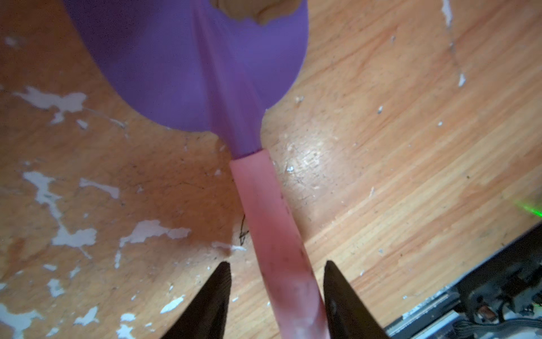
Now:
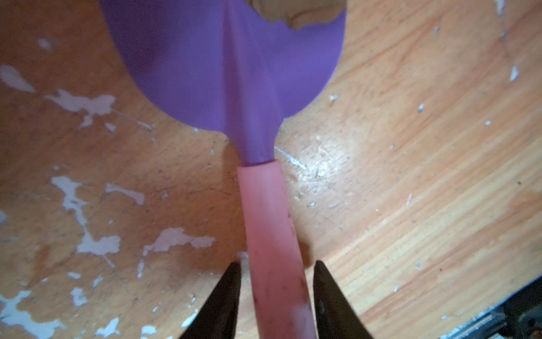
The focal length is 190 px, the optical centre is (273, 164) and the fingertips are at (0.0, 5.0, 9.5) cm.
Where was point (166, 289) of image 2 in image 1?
[144, 278]
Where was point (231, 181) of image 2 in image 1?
[204, 176]
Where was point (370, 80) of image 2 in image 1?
[333, 84]
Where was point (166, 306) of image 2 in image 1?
[144, 294]
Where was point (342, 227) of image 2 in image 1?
[311, 218]
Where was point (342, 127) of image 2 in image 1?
[308, 126]
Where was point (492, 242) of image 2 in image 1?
[446, 229]
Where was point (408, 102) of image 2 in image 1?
[369, 104]
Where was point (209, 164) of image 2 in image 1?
[182, 160]
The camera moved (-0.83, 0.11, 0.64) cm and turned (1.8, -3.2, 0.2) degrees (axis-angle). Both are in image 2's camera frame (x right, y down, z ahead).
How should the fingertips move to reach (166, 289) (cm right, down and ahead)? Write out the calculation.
Match in image 1: (144, 278)
Lens distortion: small
Without the rotation = (144, 278) rotated by (-1.8, 3.2, -0.2) degrees = (157, 282)
Parallax in x = 157 - 166 = -9 px, too small to triangulate
Estimated depth ~ 9.1 cm
Right of the camera ~ -5.2 cm
Down from the camera ~ 5.6 cm
Offset = (right, down, depth) - fingertips = (-5.2, 5.6, 9.1) - (0.0, 5.0, 9.5) = (-5.2, 0.6, -0.4) cm
Is that point where the fingertips would close? no
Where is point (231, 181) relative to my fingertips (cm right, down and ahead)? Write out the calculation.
Match in image 1: (204, 176)
Lens distortion: small
Without the rotation = (204, 176) rotated by (-1.8, 3.2, -0.2) degrees = (216, 182)
Parallax in x = 216 - 231 = -15 px
Pixels from centre = 216 - 273 = -57 px
Depth = (focal length * move right - pixels from centre * move ahead) / parallax = (190 * (-0.83) - (-57) * 0.64) / (-15) = (-157.7 - (-36.48)) / (-15) = -121.22 / (-15) = 8.1 cm
Right of the camera = (x - centre x) * depth / focal length = (231 - 273) * 8.1 / 190 = -1.8 cm
Down from the camera = (y - centre y) * depth / focal length = (181 - 164) * 8.1 / 190 = 0.7 cm
Offset = (right, down, depth) - fingertips = (-1.8, 0.7, 8.1) - (0.0, 5.0, 9.5) = (-1.8, -4.3, -1.4) cm
Is that point where the fingertips would close? no
